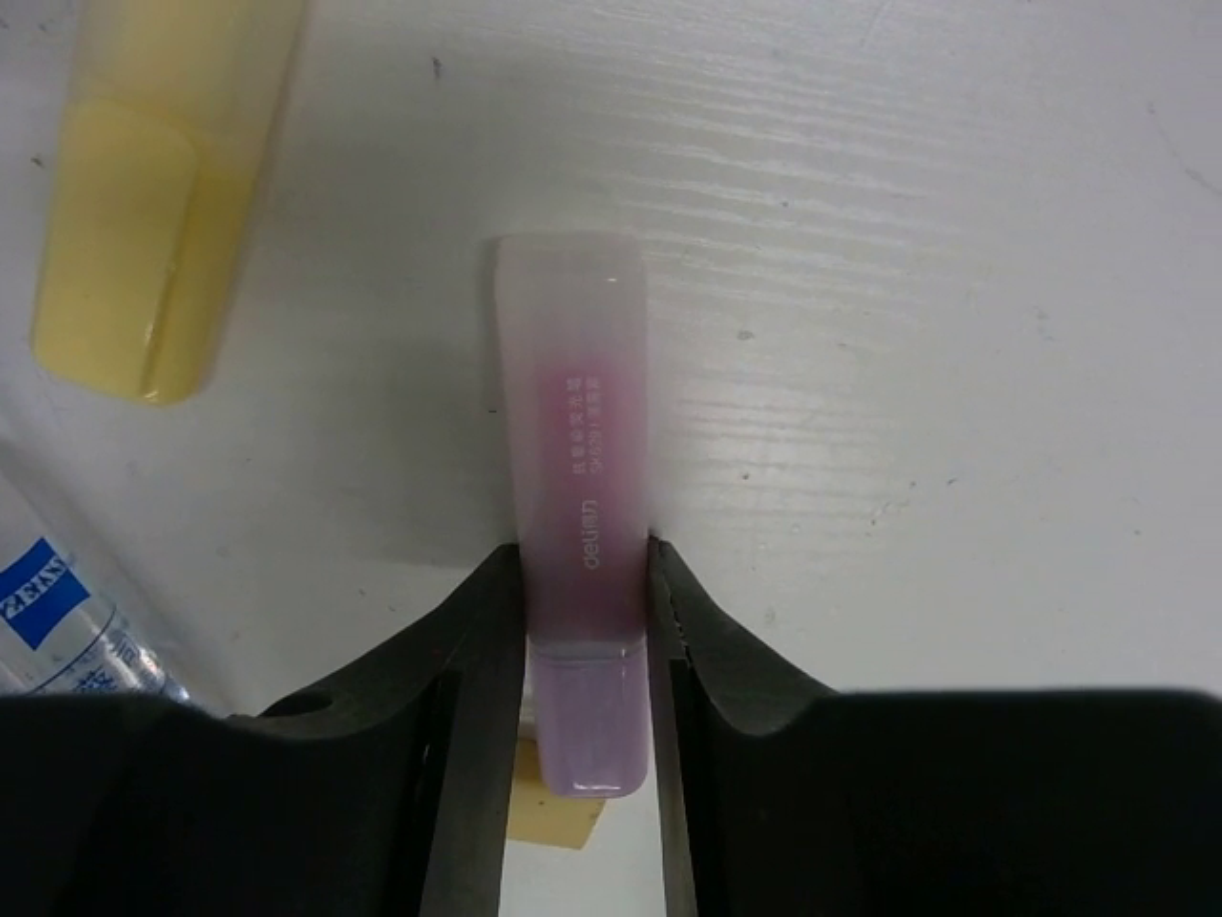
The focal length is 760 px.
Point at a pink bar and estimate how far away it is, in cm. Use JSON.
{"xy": [573, 459], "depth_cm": 13.3}
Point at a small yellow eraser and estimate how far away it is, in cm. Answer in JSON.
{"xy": [554, 812], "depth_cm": 17.5}
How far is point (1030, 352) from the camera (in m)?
0.140
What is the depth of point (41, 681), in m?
0.129
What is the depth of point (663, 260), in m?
0.125
